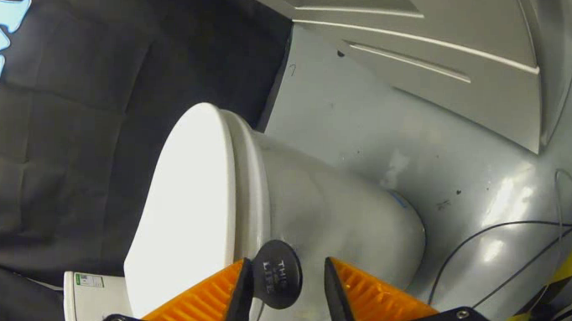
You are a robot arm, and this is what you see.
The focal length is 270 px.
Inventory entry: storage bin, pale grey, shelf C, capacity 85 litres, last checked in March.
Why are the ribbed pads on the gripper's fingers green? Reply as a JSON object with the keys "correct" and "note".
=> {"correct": false, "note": "The ribbed pads are orange, not green."}
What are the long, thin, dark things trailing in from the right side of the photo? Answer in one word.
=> Cables
The floor located at (459, 170) — depth in metres? Round it.
=> 0.42
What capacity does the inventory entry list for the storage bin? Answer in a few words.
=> 85 litres
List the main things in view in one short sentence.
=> There is a rounded grey container with a white top, a black sheet, a grey panel, some cables, a shiny floor and two gripper fingers.
